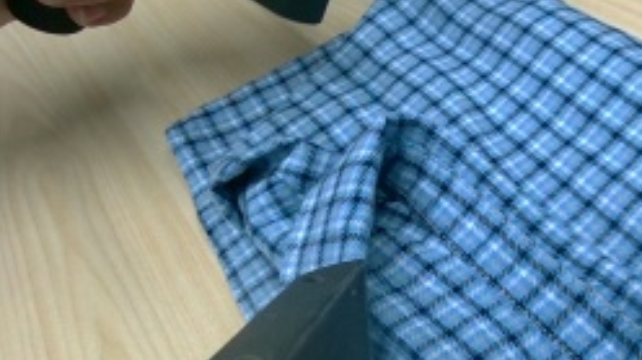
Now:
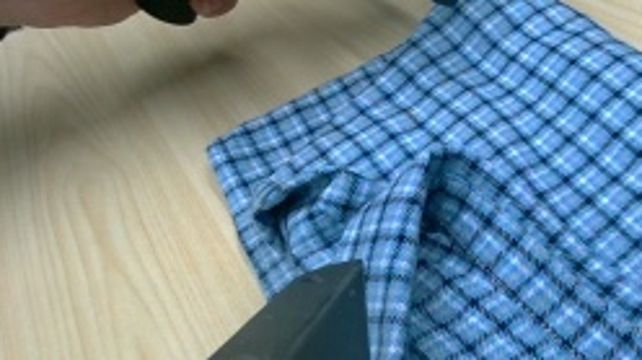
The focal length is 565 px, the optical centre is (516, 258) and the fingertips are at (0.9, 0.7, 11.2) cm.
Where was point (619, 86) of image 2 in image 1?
[571, 52]
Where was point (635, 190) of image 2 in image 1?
[586, 151]
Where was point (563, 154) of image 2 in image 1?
[516, 121]
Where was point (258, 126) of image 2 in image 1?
[217, 108]
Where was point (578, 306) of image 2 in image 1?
[532, 267]
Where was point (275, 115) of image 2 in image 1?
[235, 96]
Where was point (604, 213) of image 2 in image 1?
[556, 176]
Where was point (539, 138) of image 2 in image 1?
[494, 107]
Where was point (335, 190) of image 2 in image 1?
[294, 159]
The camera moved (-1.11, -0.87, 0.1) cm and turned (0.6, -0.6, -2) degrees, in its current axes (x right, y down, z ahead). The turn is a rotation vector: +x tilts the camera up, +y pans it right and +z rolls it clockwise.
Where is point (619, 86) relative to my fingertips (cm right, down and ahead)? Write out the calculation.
Match in image 1: (571, 52)
Lens distortion: small
With the camera's turn undone = (571, 52) rotated by (-0.6, 0.6, 2) degrees = (584, 61)
Shift in x = 584 − 619 = -35 px
Pixels from centre = 584 − 516 = 68 px
Depth = (focal length × move right − pixels from centre × move ahead) / shift = (565 × (-1.11) − 68 × 0.1) / (-35) = (-627.15 − 6.8) / (-35) = -633.95 / (-35) = 18.1 cm
Right of the camera = (x − centre x) × depth / focal length = (619 − 516) × 18.1 / 565 = 3.3 cm
Down from the camera = (y − centre y) × depth / focal length = (86 − 258) × 18.1 / 565 = -5.5 cm
From the fingertips = (right, down, depth) − fingertips = (3.3, -5.5, 18.1) − (0.9, 0.7, 11.2) = (2.4, -6.2, 6.9) cm
Between the fingers? no
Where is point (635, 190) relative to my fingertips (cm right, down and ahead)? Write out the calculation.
Match in image 1: (586, 151)
Lens distortion: small
With the camera's turn undone = (586, 151) rotated by (-0.6, 0.6, 2) degrees = (595, 160)
Shift in x = 595 − 635 = -40 px
Pixels from centre = 595 − 516 = 79 px
Depth = (focal length × move right − pixels from centre × move ahead) / shift = (565 × (-1.11) − 79 × 0.1) / (-40) = (-627.15 − 7.9) / (-40) = -635.05 / (-40) = 15.9 cm
Right of the camera = (x − centre x) × depth / focal length = (635 − 516) × 15.9 / 565 = 3.3 cm
Down from the camera = (y − centre y) × depth / focal length = (190 − 258) × 15.9 / 565 = -1.9 cm
From the fingertips = (right, down, depth) − fingertips = (3.3, -1.9, 15.9) − (0.9, 0.7, 11.2) = (2.4, -2.6, 4.7) cm
Between the fingers? no
